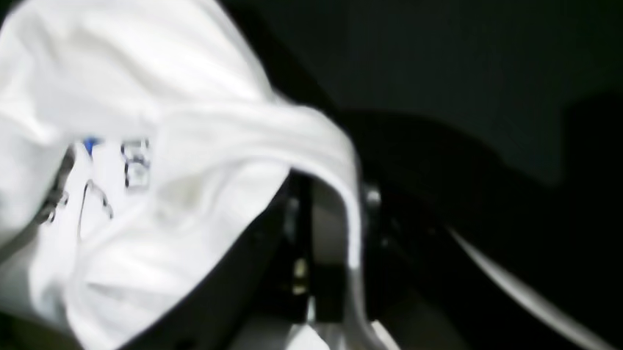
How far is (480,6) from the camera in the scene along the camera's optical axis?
186 mm

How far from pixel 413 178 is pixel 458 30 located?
0.074 metres

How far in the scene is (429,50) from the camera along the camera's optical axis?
0.195 metres

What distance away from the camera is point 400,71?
20.0cm

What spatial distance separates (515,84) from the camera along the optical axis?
176mm

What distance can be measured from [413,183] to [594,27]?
0.101 m

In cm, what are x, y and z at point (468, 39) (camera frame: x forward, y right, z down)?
(18.8, 7.5, -6.5)

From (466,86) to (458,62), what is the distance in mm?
13

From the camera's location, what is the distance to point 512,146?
0.174 metres

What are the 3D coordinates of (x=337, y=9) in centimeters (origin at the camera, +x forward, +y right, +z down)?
(21.7, 1.5, -8.9)

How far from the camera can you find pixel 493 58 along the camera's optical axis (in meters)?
0.181

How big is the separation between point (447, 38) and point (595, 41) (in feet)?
0.204

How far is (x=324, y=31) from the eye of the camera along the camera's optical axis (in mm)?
219

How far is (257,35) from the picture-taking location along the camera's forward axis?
0.237m

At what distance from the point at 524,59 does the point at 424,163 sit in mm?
64

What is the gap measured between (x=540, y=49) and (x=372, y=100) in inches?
3.12

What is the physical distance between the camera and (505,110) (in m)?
0.177

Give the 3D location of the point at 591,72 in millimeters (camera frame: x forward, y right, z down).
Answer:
(162, 118, -44)
